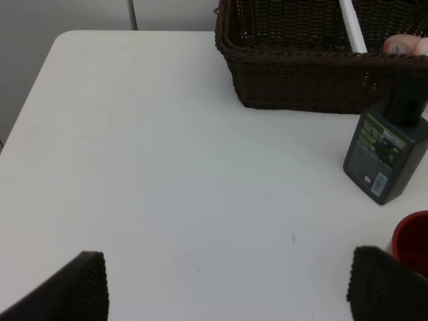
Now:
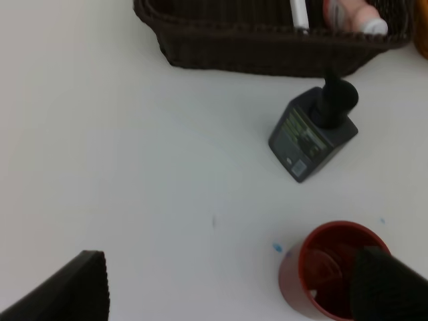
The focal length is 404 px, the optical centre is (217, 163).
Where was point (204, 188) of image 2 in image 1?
[279, 207]
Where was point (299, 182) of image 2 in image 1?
[381, 204]
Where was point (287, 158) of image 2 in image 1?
[365, 177]
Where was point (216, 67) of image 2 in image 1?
[285, 107]
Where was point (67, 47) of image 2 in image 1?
[154, 95]
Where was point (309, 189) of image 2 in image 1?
[390, 211]
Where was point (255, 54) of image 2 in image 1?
[324, 87]
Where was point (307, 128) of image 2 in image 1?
[384, 130]
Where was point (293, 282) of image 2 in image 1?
hidden
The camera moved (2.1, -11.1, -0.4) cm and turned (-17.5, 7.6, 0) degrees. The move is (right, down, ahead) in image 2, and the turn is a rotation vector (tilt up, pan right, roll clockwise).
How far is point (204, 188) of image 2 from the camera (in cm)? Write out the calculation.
In image 1: (279, 207)
Lens distortion: small
With the camera's turn undone = (279, 207) rotated by (17.5, -7.6, 0) degrees = (225, 82)
Parallax in y = 82 − 188 = -106 px
Pixels from centre = 82 − 163 = -81 px
Depth = (focal length × move down − pixels from centre × move ahead) ÷ parallax = (404 × (-11.1) − (-81) × (-0.4)) ÷ (-106) = (-4484.4 − 32.4) ÷ (-106) = -4516.8 ÷ (-106) = 42.6 cm
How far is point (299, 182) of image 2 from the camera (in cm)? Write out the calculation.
In image 1: (381, 204)
Lens distortion: small
With the camera's turn undone = (381, 204) rotated by (17.5, -7.6, 0) degrees = (323, 80)
Parallax in y = 80 − 182 = -102 px
Pixels from centre = 80 − 163 = -83 px
Depth = (focal length × move down − pixels from centre × move ahead) ÷ parallax = (404 × (-11.1) − (-83) × (-0.4)) ÷ (-102) = (-4484.4 − 33.2) ÷ (-102) = -4517.6 ÷ (-102) = 44.3 cm
